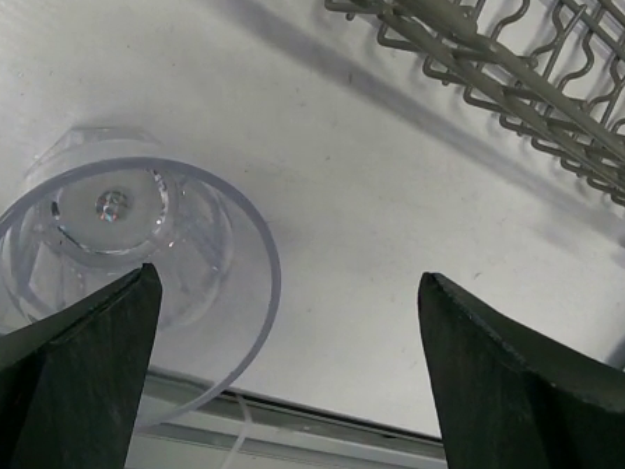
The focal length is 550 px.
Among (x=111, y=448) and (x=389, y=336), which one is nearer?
(x=111, y=448)

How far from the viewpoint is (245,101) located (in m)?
0.232

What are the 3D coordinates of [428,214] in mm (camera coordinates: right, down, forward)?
(63, -11, 296)

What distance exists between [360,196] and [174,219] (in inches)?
3.61

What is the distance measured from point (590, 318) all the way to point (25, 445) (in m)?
0.394

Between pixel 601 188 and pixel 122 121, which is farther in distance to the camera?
pixel 601 188

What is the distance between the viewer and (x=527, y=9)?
0.878 ft

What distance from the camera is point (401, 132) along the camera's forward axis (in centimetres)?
26.9

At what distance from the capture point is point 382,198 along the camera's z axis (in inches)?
10.98

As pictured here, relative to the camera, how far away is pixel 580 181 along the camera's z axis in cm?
33.4

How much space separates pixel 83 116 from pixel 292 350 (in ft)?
0.515

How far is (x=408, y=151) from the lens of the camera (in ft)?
0.903

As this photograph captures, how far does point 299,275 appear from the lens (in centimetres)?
27.7

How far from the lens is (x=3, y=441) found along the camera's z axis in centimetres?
7.7

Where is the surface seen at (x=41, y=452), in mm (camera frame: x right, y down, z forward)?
(-43, 34, 87)

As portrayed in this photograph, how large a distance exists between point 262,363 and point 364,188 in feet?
0.346

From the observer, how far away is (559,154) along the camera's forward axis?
307 millimetres

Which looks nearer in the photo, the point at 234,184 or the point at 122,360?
the point at 122,360

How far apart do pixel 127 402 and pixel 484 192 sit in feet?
0.771

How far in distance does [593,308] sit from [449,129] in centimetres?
20.0

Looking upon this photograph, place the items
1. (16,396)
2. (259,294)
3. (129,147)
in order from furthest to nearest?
(259,294), (129,147), (16,396)

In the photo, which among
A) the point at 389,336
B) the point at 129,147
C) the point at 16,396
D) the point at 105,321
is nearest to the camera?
the point at 16,396

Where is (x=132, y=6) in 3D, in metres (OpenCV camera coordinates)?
(-0.067, -0.085, 0.200)
